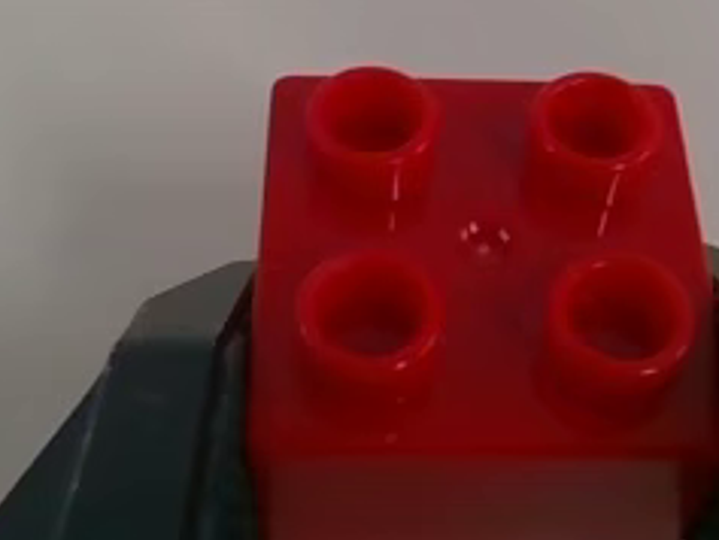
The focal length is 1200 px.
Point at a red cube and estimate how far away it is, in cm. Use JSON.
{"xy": [483, 335], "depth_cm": 7.8}
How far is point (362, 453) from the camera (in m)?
0.074
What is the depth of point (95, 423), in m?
0.067
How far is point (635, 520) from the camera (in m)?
0.081
